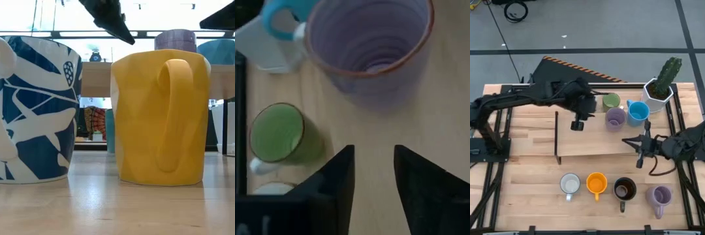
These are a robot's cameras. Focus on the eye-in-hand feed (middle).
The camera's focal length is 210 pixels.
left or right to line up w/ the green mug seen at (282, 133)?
Left
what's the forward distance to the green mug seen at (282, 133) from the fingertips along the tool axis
17.3 cm
